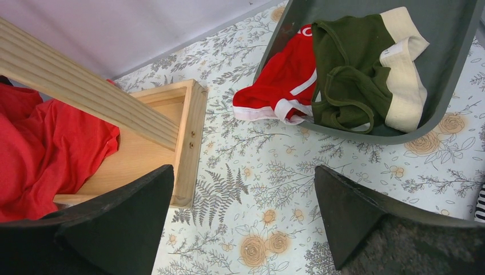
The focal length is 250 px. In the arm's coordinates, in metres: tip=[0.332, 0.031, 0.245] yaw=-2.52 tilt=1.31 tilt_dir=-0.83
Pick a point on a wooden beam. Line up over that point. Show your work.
Wooden beam: at (34, 64)
Going straight down, the gripper lands at: (316, 212)
Offset right in the image ~ -0.231 m
Offset up in the image ~ 0.134 m
Image right, in the arm's axes = (cos(yaw), sin(yaw)) = (cos(-2.52), sin(-2.52)) = (-0.813, -0.582)
Image up, in the arm's axes = (-sin(yaw), cos(yaw)) = (0.582, -0.813)
Move = offset right * image right + offset up * image up = -0.231 * (-0.813, -0.582) + 0.134 * (0.582, -0.813) = (0.266, 0.026) m
New position = tip + move = (0.332, 0.031) + (0.266, 0.026) = (0.598, 0.057) m
Distance to move = sqrt(0.266**2 + 0.026**2) = 0.267 m
Lined up before the move (within 0.02 m)? 0.267 >= 0.02, so no
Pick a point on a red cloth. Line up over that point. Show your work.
Red cloth: at (277, 98)
Going straight down, the gripper lands at: (316, 212)
Offset right in the image ~ -0.017 m
Offset up in the image ~ 0.131 m
Image right, in the arm's axes = (cos(yaw), sin(yaw)) = (cos(-2.52), sin(-2.52)) = (-0.813, -0.582)
Image up, in the arm's axes = (-sin(yaw), cos(yaw)) = (0.582, -0.813)
Move = offset right * image right + offset up * image up = -0.017 * (-0.813, -0.582) + 0.131 * (0.582, -0.813) = (0.090, -0.097) m
New position = tip + move = (0.332, 0.031) + (0.090, -0.097) = (0.422, -0.066) m
Distance to move = sqrt(0.090**2 + (-0.097)**2) = 0.132 m
Lined up before the move (within 0.02 m)? 0.132 >= 0.02, so no
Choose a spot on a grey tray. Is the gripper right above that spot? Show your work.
Grey tray: at (445, 18)
Going straight down, the gripper lands at: (316, 212)
Offset right in the image ~ 0.216 m
Offset up in the image ~ 0.264 m
Image right, in the arm's axes = (cos(yaw), sin(yaw)) = (cos(-2.52), sin(-2.52)) = (-0.813, -0.582)
Image up, in the arm's axes = (-sin(yaw), cos(yaw)) = (0.582, -0.813)
Move = offset right * image right + offset up * image up = 0.216 * (-0.813, -0.582) + 0.264 * (0.582, -0.813) = (-0.022, -0.340) m
New position = tip + move = (0.332, 0.031) + (-0.022, -0.340) = (0.310, -0.309) m
Distance to move = sqrt((-0.022)**2 + (-0.340)**2) = 0.341 m
Lined up (within 0.02 m)? 0.341 >= 0.02, so no
